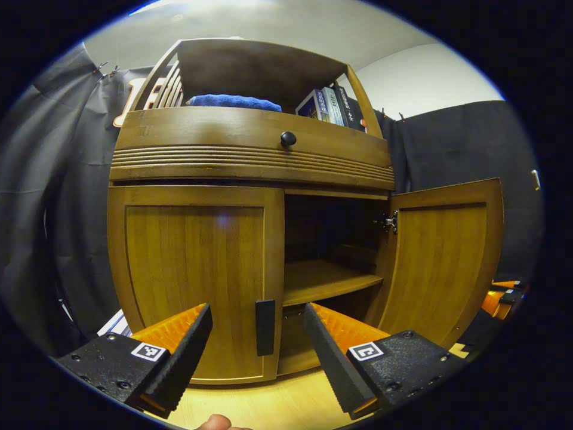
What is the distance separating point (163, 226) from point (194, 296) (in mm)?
130

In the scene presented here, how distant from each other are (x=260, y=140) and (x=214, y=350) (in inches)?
17.12

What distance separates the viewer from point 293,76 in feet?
1.819

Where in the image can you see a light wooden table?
(259, 400)

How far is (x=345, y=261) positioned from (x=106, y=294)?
2.793ft

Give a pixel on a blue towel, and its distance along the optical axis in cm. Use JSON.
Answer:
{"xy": [236, 101], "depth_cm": 30.1}

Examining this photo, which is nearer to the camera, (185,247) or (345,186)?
(185,247)

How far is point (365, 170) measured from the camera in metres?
0.358

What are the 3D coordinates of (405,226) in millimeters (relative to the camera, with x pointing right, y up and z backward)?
(259, -27, -355)

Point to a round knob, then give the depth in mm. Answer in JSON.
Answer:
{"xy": [288, 139], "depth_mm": 283}

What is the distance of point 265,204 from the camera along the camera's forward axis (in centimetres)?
28.5

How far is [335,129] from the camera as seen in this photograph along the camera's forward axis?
0.344 metres

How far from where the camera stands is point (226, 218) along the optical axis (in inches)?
10.36

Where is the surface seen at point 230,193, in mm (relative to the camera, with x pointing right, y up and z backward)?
(-80, 36, -262)

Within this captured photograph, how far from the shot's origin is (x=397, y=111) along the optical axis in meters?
1.011

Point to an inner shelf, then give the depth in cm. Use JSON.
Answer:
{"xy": [325, 278], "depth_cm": 42.8}

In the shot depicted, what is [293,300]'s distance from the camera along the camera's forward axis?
1.014 feet

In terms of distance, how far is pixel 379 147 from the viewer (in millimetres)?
389

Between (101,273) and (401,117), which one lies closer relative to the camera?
(101,273)

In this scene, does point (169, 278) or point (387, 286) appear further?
point (387, 286)

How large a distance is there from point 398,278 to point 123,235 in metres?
0.527
